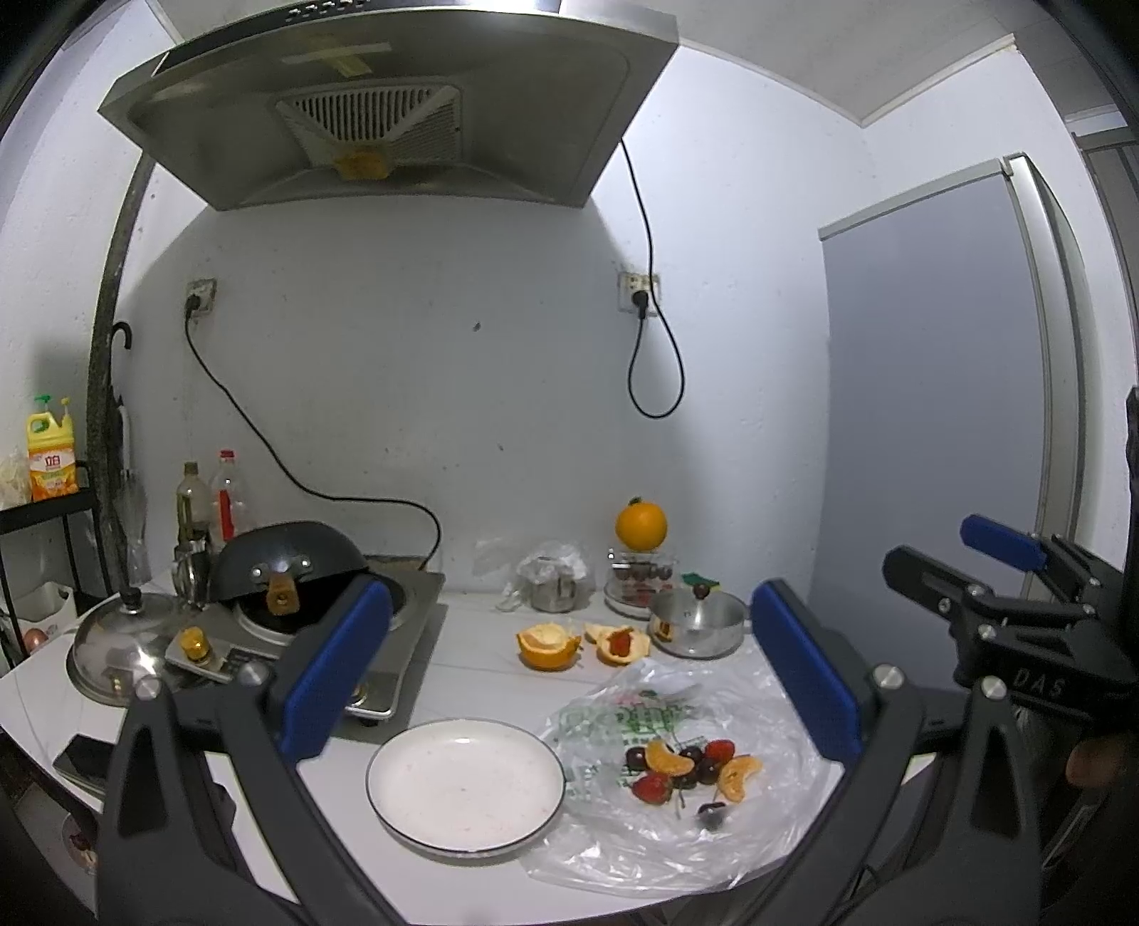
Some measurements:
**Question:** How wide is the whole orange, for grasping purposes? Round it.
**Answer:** roughly 0.09 meters

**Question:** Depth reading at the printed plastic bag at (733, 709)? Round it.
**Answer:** roughly 0.43 meters

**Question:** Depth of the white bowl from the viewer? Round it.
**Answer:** roughly 0.32 meters

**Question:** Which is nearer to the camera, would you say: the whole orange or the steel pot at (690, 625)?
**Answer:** the steel pot

